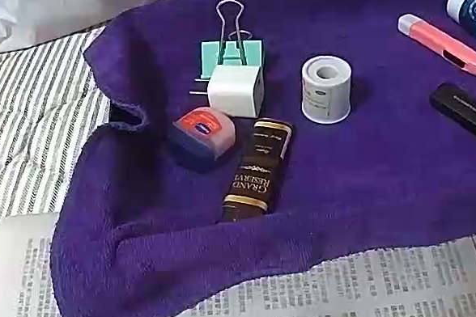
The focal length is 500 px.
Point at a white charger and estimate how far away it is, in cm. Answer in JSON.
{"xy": [235, 90], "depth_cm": 28.3}
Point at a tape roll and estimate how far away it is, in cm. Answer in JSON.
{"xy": [325, 88], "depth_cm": 27.8}
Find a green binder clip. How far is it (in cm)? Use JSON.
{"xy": [231, 46], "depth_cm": 31.5}
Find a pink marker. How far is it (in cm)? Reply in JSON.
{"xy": [439, 40], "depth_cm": 33.2}
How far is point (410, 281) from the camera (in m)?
0.24
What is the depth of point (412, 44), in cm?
34.4
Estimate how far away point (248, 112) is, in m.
0.29
